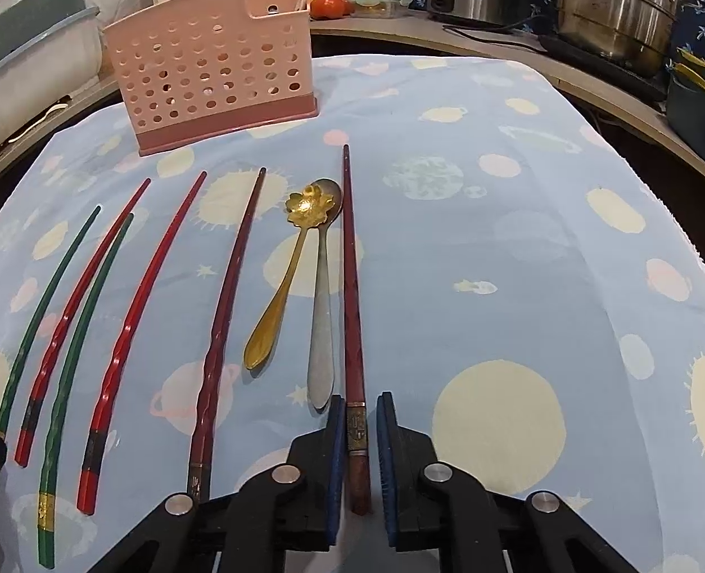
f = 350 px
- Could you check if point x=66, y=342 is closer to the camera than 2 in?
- no
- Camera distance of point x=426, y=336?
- approximately 5.6 in
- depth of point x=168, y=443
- approximately 4.6 in
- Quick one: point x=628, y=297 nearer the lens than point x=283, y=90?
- yes
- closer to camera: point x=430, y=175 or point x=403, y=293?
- point x=403, y=293
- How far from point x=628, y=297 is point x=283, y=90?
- approximately 11.9 in
